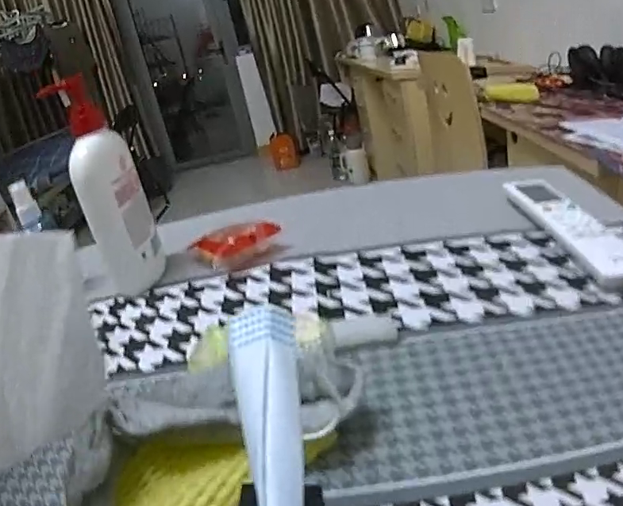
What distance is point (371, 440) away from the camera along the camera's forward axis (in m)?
0.222

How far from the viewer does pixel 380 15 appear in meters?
3.416

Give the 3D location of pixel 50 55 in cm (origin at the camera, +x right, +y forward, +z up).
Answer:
(-174.0, 287.4, 150.4)

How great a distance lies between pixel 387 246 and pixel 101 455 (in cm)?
28.8

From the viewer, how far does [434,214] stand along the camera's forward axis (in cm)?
45.3

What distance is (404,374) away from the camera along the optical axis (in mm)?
260

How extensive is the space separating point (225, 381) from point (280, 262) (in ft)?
0.623

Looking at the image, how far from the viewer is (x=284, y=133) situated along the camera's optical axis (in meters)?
3.424

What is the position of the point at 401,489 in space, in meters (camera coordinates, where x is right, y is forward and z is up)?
(0.041, 0.192, -0.101)

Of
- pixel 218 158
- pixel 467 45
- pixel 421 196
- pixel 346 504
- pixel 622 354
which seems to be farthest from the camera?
pixel 218 158

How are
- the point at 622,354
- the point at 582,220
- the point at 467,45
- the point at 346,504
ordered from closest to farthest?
the point at 346,504, the point at 622,354, the point at 582,220, the point at 467,45

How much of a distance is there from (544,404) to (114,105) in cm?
396.9

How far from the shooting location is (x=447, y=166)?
127.2 centimetres

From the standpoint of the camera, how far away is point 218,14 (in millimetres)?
3550

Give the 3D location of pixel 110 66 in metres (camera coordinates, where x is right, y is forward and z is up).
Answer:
(-1.516, 3.446, 1.566)

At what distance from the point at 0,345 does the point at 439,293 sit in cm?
26.9

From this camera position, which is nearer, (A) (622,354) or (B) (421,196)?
(A) (622,354)

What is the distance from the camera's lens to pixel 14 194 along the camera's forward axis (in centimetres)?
39.6

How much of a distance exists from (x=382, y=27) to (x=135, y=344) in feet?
12.088

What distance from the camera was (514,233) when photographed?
39.7 centimetres

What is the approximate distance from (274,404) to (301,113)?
11.672ft

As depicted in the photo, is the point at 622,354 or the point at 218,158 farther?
the point at 218,158

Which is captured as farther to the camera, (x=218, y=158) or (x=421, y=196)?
(x=218, y=158)
